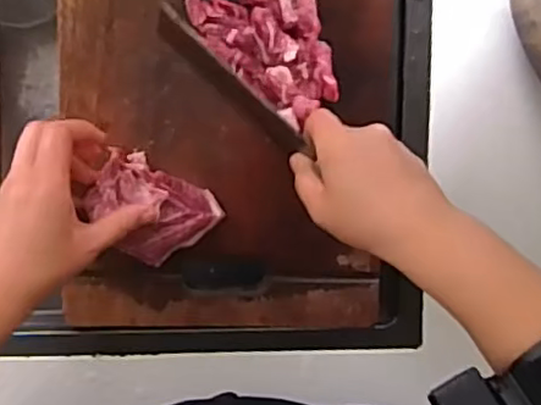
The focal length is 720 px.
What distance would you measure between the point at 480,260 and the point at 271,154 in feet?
0.671

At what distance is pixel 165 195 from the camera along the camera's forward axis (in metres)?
0.542

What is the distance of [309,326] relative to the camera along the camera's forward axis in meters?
0.602

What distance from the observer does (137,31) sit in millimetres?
556

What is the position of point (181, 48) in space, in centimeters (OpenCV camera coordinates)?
(-7.0, -12.1, 55.9)

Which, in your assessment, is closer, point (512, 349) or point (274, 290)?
point (512, 349)

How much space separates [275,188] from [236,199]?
34 millimetres

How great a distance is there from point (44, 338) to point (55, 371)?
29 millimetres

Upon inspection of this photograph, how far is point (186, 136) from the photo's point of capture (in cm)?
57.8

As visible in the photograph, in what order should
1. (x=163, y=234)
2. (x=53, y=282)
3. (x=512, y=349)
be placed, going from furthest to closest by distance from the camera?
(x=163, y=234) → (x=53, y=282) → (x=512, y=349)

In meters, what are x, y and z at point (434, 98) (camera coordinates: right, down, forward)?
(0.134, -0.086, 0.587)

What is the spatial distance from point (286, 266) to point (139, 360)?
0.480 feet

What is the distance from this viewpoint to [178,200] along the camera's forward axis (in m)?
0.550

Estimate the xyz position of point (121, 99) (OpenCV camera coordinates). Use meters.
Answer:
(-0.119, -0.082, 0.569)

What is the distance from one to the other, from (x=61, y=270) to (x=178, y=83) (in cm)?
17.7

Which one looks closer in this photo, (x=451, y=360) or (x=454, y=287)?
(x=454, y=287)

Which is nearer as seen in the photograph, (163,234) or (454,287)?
(454,287)

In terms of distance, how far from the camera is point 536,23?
513 mm

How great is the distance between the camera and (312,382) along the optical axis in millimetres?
607

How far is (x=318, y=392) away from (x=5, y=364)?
25.7 centimetres

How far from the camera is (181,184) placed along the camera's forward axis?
575 millimetres

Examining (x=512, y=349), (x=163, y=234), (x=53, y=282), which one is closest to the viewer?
(x=512, y=349)

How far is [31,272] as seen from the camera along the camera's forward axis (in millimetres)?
466
